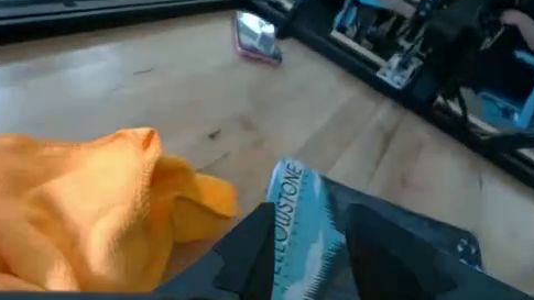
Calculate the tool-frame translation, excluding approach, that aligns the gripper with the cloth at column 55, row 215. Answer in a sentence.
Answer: It's 13.0 centimeters left and 4.0 centimeters down in the gripper's frame.
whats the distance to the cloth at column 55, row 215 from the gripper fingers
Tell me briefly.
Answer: About 15.4 centimeters.
